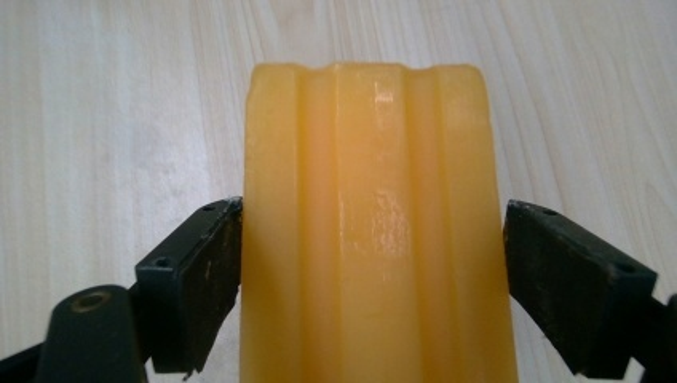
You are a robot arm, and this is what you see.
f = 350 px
Prompt: which of the point at (307, 209) and the point at (534, 133) does the camera see from farther away
Response: The point at (534, 133)

Prompt: If you measured straight from the point at (518, 343) to the point at (307, 209) with a ruler, what would you get?
Response: Around 0.146 meters

Prompt: Kindly provide the distance between the point at (123, 219) and the point at (534, 133).
Response: Around 0.224 meters

Prompt: What is the depth value of the point at (518, 343)?
Response: Around 0.174 meters

Prompt: How far is the point at (123, 219) from me, looking through this camera?
Response: Around 0.176 meters

